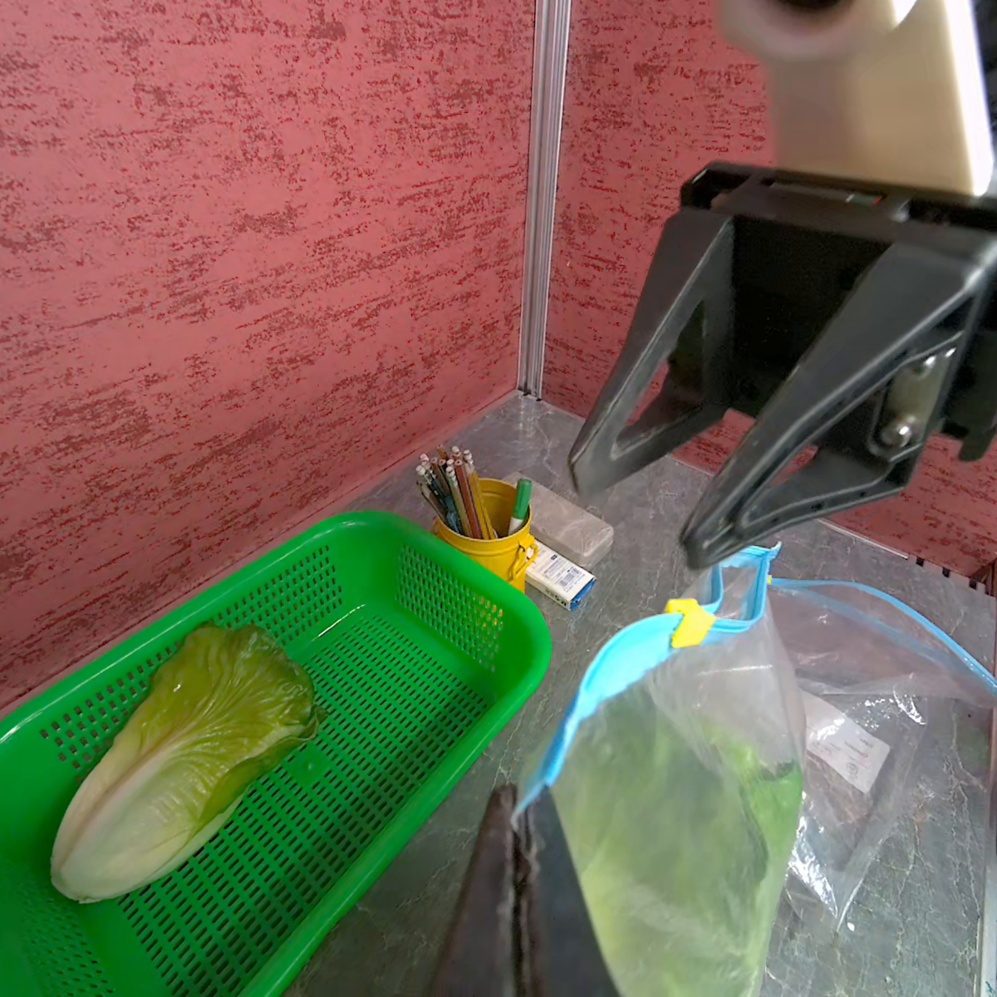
<question>Set the gripper width for the cabbage @ x=223, y=714: how wide is it?</question>
<answer>9.3 centimetres</answer>
<question>In this picture, how far from the camera is the yellow pencil cup @ x=506, y=555?</question>
<answer>53.6 centimetres</answer>
<question>Please determine how far apart the yellow pencil cup @ x=506, y=555 and the cabbage @ x=223, y=714 are.</question>
<answer>25.8 centimetres</answer>
<question>Depth-wise, which is further back, the green basket @ x=418, y=641 or the cabbage @ x=223, y=714?</question>
<answer>The green basket</answer>
